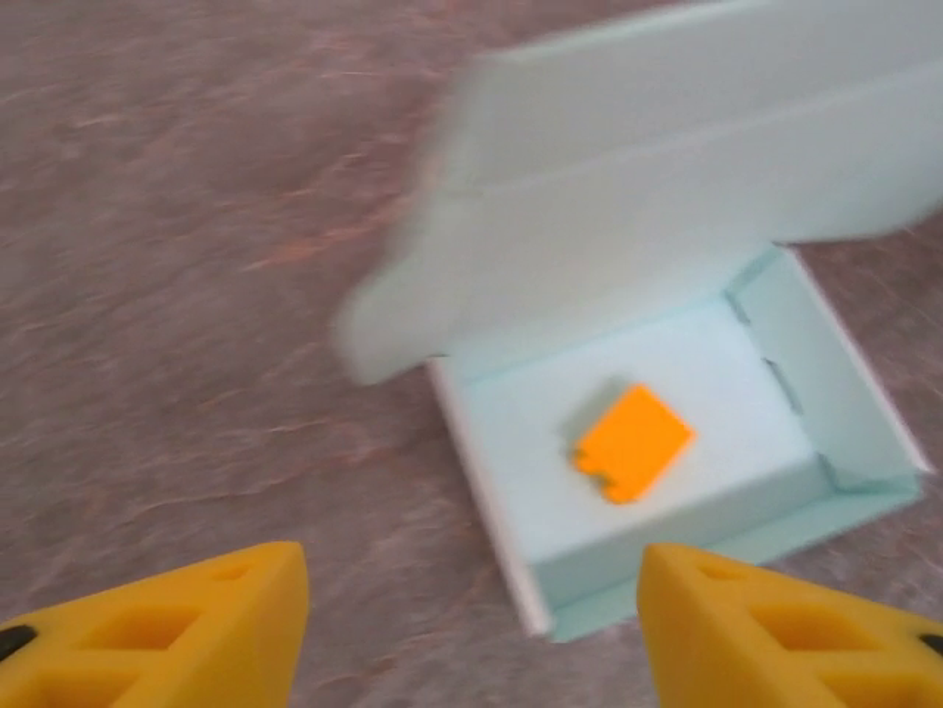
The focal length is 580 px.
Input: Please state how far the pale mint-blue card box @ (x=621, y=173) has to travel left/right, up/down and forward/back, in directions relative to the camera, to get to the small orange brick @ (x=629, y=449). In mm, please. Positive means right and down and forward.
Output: (+29, +80, +94)
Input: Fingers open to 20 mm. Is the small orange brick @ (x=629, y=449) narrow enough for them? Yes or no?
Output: no
